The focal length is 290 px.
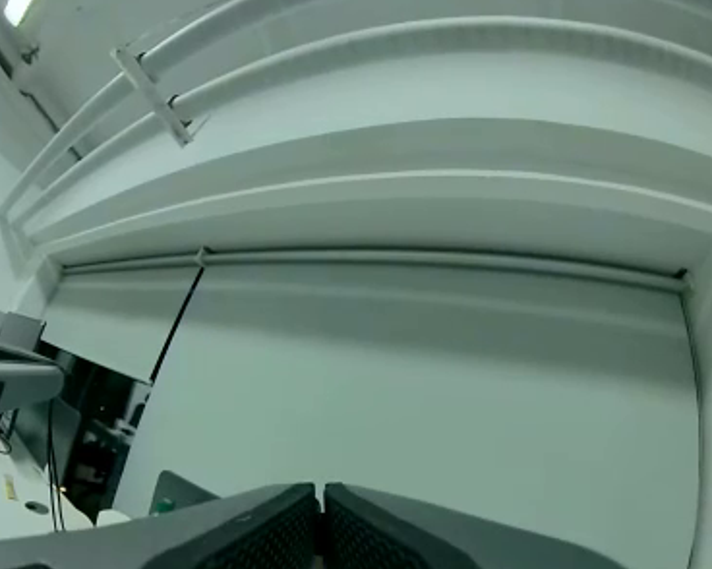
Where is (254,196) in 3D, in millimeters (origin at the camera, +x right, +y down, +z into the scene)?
(-344, -313, 983)

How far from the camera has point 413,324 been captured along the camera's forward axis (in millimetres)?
800

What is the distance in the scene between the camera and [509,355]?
69.0 centimetres

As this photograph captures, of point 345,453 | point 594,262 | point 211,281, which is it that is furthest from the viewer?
point 211,281

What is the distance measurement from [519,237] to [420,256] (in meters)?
0.288

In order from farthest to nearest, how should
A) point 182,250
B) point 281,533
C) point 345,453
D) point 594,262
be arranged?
point 182,250
point 594,262
point 345,453
point 281,533

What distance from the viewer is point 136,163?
1438mm

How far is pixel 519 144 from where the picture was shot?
0.775 meters

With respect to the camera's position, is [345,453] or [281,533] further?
[345,453]

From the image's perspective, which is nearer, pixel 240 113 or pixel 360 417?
pixel 360 417

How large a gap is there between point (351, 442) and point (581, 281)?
786 millimetres

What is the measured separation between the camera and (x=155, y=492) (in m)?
0.404

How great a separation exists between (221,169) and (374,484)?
119.2cm

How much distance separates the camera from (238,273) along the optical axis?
43.05 inches

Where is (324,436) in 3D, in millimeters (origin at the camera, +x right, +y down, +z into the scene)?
(-77, 381, 669)

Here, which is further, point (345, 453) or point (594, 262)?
point (594, 262)

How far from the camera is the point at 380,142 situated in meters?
0.890

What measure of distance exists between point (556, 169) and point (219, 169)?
114.8cm

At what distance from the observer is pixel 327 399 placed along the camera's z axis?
725 mm

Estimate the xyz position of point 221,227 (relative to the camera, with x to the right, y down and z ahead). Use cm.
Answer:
(-50.3, -23.0, 105.6)

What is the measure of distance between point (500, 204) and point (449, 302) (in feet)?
0.960

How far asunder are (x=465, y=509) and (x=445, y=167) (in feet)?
3.032

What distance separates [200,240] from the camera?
45.37 inches
